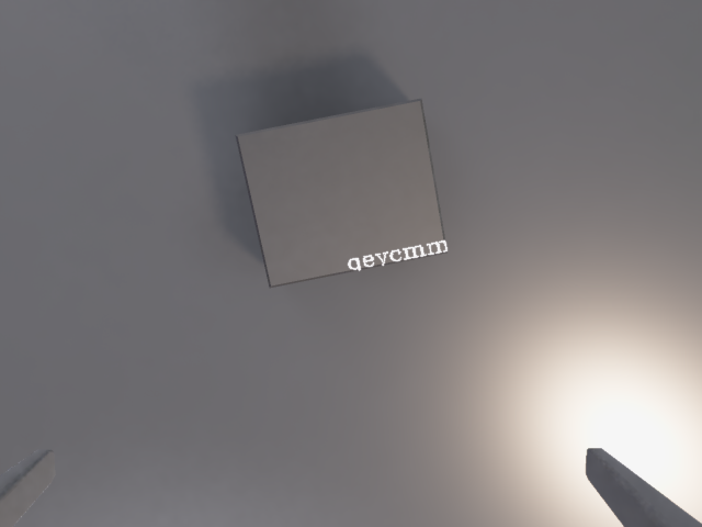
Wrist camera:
Work out how far the surface at (25,231) is from the box at (343,192). Report lengths in mm. Roughly is fine. Spell it out.
Answer:
one hundred twenty millimetres
Find the depth of the box at (343,192). Report lengths in mm. Roughly is fine. Spell it out.
Answer:
two hundred fifteen millimetres
How far does the surface at (105,405) sit from the surface at (14,115), in mm? Roughly is fine. Spell it out.
Answer:
one hundred twelve millimetres
How far do you reckon the surface at (464,180) is from the surface at (157,133), in mm? Roughly is fine. Spell it out.
Answer:
one hundred thirteen millimetres
In this image, is the surface at (25,231) over 300 millimetres away from the camera?
Answer:
no
What is the depth value of the surface at (509,414), in mm? Roughly is fine. Spell it out.
Answer:
two hundred fifty-nine millimetres
the depth at the surface at (14,115), in mm? Roughly is fine. Spell it out.
Answer:
two hundred thirty millimetres
How far is the surface at (157,133) from where the picture was taken, in mm? Roughly is fine. Spell it out.
Answer:
two hundred thirty-four millimetres
